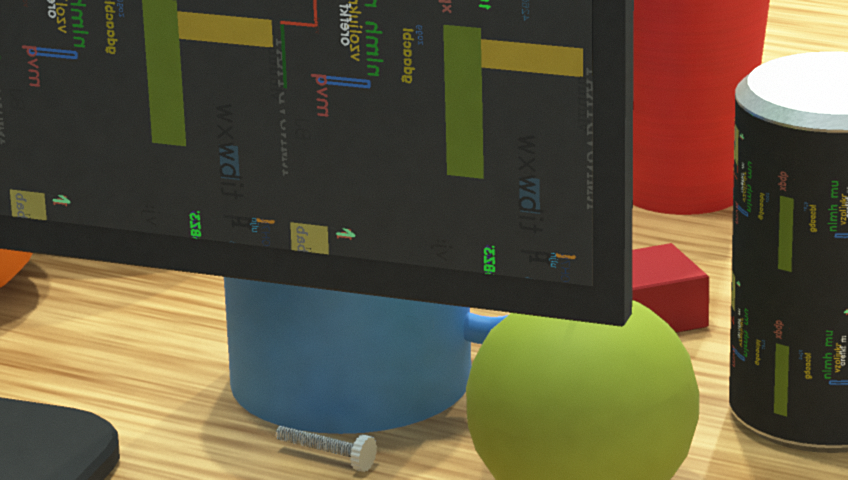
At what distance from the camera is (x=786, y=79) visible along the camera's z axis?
884 mm

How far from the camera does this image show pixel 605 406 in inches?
32.61

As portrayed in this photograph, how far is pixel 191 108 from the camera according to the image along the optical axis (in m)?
0.76

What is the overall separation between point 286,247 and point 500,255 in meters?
0.07

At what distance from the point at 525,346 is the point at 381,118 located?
0.13m

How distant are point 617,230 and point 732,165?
0.37m

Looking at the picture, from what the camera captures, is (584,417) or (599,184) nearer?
(599,184)

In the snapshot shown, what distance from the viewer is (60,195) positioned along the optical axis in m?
0.79

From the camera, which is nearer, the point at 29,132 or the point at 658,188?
the point at 29,132

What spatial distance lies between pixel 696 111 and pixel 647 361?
252 millimetres

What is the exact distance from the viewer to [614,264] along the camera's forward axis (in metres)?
0.73

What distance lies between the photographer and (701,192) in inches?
42.84

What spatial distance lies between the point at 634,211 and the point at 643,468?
0.894 ft

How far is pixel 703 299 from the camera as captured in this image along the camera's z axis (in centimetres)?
98.9

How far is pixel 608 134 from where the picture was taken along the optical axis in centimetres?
72.0

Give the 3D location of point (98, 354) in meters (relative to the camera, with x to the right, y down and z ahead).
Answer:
(-0.120, 0.042, 0.987)

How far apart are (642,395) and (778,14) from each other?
52.3 cm

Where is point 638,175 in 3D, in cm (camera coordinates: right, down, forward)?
(8.7, -2.6, 109.3)

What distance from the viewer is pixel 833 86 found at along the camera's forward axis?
87.7cm

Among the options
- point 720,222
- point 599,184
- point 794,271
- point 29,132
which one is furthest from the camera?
point 720,222

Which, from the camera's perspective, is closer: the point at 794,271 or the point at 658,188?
the point at 794,271

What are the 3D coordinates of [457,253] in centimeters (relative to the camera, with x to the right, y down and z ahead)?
(0.9, 0.4, 75.0)

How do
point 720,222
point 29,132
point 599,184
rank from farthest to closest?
point 720,222
point 29,132
point 599,184
